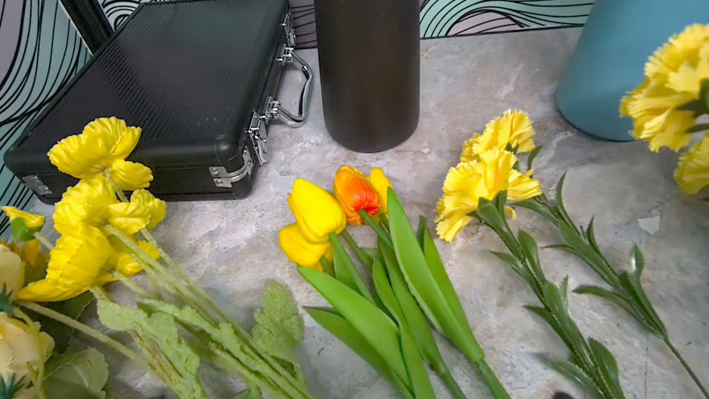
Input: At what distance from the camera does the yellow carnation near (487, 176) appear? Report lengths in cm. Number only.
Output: 27.7
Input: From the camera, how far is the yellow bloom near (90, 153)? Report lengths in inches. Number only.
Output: 11.0
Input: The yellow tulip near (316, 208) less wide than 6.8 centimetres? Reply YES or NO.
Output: YES.
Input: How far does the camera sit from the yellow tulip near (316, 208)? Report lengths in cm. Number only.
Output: 25.8
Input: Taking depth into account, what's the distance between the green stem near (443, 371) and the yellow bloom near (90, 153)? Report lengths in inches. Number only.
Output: 11.4
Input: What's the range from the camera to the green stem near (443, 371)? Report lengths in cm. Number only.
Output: 23.5
